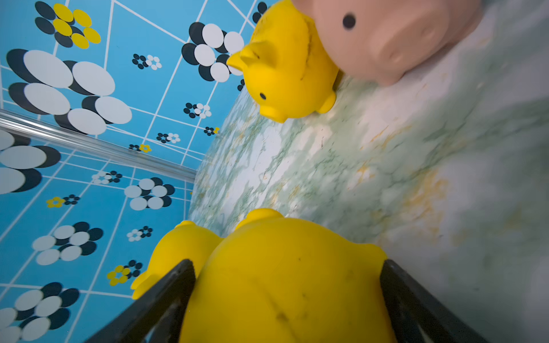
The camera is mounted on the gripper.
**displacement to the pink pig, fingertip origin, gripper axes
(in mm)**
58 millimetres right, 98 millimetres up and 72 millimetres forward

**how far is the hand from the yellow piggy bank at 284,63 at the finger tips
(in mm)**
156 millimetres

